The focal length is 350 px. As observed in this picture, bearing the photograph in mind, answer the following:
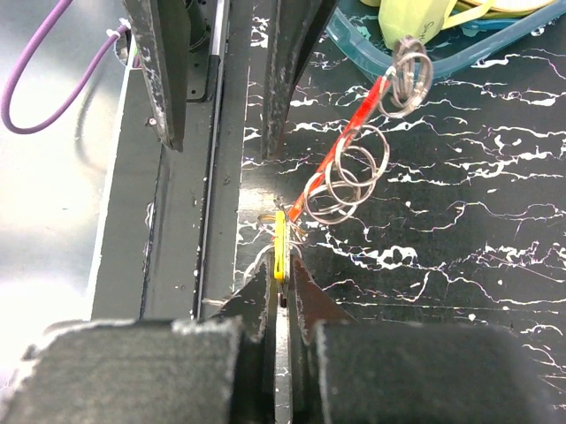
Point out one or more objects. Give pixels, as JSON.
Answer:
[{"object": "bright red strip", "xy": [354, 128]}, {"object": "flat yellow-gold key", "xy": [279, 246]}]

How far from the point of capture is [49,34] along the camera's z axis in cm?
49.9

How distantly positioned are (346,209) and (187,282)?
20.0 centimetres

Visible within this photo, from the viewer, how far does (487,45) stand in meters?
0.34

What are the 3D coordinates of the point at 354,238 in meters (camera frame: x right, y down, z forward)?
(0.076, 0.026, 0.391)

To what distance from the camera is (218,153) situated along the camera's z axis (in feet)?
1.43

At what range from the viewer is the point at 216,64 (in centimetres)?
45.9

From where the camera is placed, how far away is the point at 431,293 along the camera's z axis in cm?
37.0

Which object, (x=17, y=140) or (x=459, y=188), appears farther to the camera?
(x=17, y=140)

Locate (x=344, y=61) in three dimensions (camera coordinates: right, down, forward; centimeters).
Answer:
(7.5, -20.1, 44.8)

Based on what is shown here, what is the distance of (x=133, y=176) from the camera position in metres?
0.43

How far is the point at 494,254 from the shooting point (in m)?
0.37

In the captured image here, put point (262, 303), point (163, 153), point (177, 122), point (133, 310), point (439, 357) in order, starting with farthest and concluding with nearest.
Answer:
point (163, 153), point (133, 310), point (177, 122), point (262, 303), point (439, 357)

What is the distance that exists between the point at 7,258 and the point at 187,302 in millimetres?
237

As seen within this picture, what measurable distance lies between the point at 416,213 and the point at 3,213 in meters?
0.51

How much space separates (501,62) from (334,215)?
0.29m

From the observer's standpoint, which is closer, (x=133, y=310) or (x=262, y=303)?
(x=262, y=303)

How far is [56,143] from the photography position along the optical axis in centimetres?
45.3
